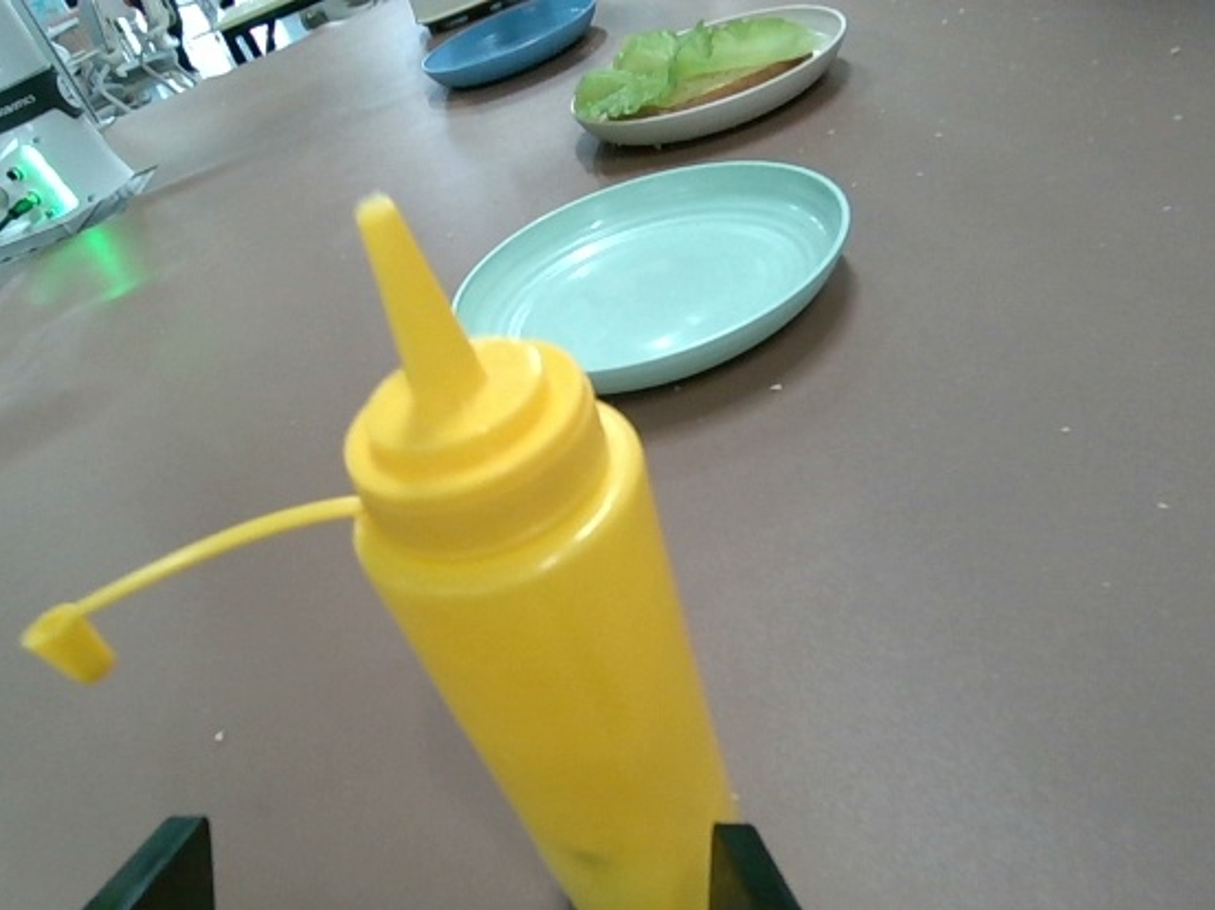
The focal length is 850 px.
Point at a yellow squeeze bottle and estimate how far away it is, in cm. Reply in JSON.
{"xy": [508, 537], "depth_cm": 11.4}
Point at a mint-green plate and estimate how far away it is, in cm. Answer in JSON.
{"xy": [660, 275], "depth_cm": 43.8}
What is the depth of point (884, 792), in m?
0.215
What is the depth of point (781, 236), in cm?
41.9
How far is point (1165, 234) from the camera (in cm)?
34.0
